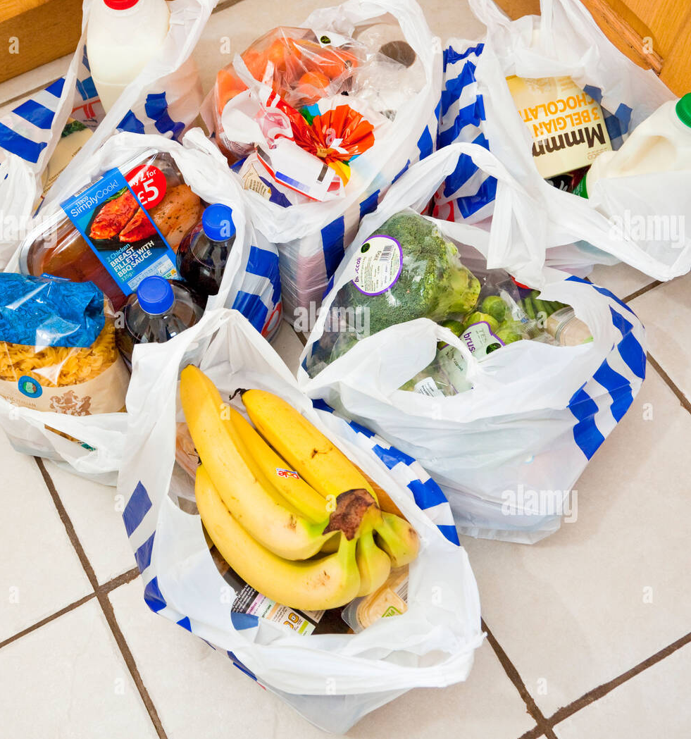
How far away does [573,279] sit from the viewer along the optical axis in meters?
1.04

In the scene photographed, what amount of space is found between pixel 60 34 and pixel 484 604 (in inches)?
40.4

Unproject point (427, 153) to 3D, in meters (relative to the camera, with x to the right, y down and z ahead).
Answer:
(0.11, -0.28, 1.12)

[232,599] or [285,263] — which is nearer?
[232,599]

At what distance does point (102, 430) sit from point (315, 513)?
0.27m

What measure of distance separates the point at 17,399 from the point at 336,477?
1.19ft

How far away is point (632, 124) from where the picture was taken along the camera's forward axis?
121 cm

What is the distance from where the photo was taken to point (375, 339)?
94 centimetres

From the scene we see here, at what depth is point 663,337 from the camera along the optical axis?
1.20 metres

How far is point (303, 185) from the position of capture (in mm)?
1012

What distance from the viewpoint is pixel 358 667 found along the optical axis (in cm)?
86

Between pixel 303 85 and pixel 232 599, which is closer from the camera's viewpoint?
pixel 232 599

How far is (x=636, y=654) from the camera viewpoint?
1044mm

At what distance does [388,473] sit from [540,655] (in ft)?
1.00

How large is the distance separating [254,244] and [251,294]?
0.06 meters

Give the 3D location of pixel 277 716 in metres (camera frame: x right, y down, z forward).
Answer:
(-0.08, 0.40, 1.01)

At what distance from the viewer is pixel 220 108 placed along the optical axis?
1.11 meters

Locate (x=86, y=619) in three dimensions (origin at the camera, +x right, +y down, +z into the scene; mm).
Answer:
(-312, 301, 1052)

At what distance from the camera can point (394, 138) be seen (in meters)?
1.05

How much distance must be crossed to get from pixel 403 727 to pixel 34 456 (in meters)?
0.57
